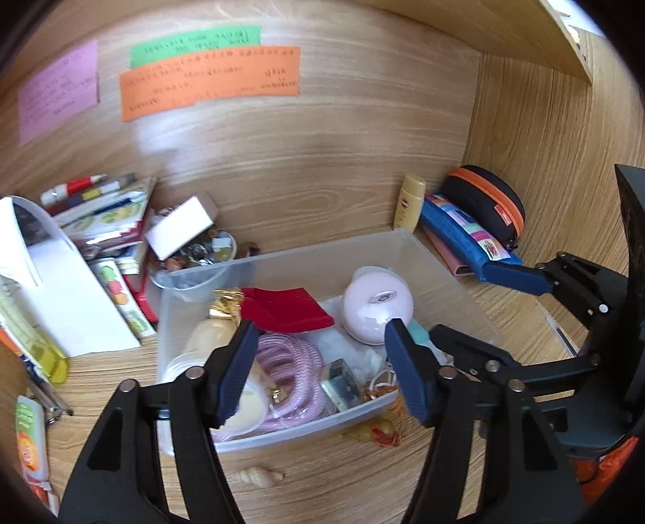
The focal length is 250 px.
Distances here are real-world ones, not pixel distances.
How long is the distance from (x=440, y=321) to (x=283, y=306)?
6.28 inches

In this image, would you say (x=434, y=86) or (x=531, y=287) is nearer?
(x=531, y=287)

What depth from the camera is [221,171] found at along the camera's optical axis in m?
0.267

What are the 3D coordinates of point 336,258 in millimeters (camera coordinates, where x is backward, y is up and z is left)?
(-258, 2, -14)

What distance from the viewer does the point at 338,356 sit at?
0.169m

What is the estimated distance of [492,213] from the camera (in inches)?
11.51

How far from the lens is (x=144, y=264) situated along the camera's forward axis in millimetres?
217

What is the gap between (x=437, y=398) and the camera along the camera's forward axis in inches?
2.55

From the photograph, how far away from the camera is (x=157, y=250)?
21.5 cm

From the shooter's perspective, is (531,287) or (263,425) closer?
(531,287)

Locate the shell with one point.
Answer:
[260,477]

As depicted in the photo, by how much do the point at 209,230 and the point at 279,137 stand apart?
0.139m

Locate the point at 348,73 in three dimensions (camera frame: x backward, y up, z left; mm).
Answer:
(-242, 231, -32)

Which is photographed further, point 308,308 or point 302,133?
point 302,133

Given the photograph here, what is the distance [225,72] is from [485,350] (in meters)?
0.324

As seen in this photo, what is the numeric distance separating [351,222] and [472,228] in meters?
0.188

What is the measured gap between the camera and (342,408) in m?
0.144

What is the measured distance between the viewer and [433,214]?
0.350 m
